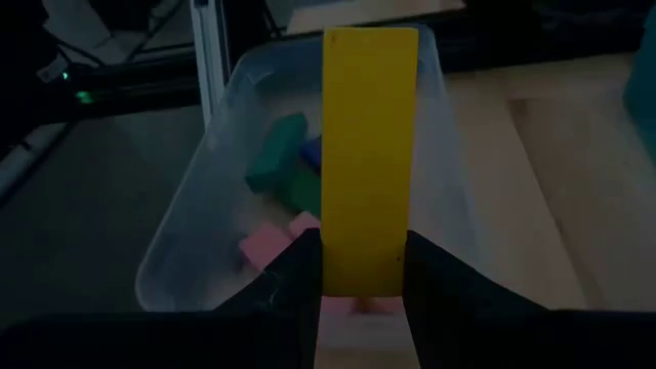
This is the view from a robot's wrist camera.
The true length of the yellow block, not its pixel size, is 2.9 inches.
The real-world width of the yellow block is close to 1.0 inches.
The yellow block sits 3.4 inches from the camera.
